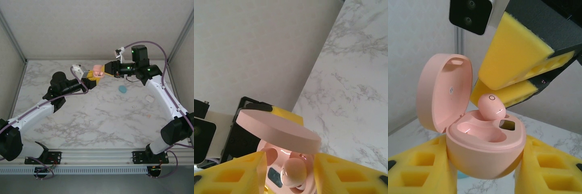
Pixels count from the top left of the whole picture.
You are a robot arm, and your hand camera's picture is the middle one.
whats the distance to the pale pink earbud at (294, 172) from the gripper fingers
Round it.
1 cm.

